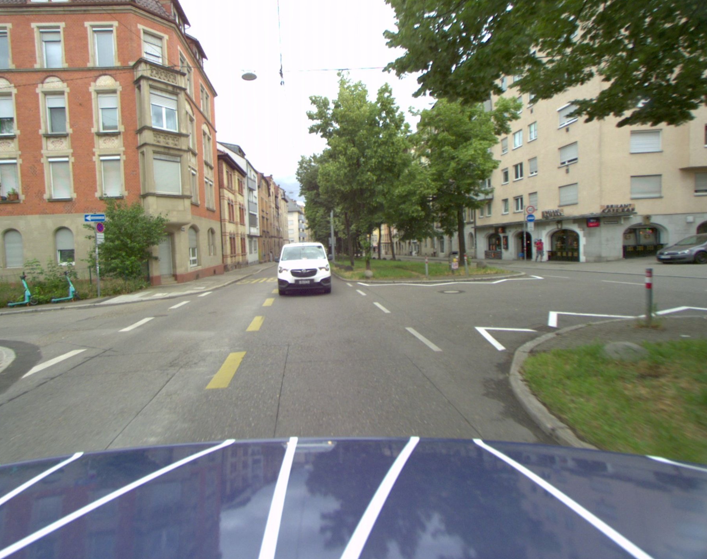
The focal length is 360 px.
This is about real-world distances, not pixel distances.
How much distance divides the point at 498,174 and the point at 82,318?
36.2m

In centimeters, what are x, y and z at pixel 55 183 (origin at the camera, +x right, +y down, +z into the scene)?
(-1478, -471, 1524)

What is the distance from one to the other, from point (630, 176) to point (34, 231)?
3382cm

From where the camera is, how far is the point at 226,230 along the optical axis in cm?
2972

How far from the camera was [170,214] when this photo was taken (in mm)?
16400

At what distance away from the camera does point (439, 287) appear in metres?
11.0

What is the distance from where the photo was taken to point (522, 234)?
3460 cm

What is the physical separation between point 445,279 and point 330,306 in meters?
6.23

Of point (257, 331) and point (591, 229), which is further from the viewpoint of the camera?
point (591, 229)

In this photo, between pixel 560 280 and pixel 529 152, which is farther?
pixel 529 152

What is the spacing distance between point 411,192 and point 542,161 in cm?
1809

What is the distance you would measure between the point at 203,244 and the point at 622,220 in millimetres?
26043

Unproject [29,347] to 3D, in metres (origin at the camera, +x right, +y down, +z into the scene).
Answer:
(-6.97, 1.48, 6.71)

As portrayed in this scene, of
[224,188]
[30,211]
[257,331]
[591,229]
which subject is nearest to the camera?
[257,331]

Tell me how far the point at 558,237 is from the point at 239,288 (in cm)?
2491

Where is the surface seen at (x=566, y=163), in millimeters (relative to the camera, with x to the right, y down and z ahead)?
(14472, -8174, 27629)

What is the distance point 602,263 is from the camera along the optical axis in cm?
1983

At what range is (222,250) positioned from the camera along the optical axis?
26.8m

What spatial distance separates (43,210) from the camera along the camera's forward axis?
15086 mm

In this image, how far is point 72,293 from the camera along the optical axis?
12472mm

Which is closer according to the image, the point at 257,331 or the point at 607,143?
the point at 257,331

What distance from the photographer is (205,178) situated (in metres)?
22.5

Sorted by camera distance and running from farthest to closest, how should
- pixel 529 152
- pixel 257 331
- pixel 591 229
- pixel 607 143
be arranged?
pixel 529 152
pixel 591 229
pixel 607 143
pixel 257 331
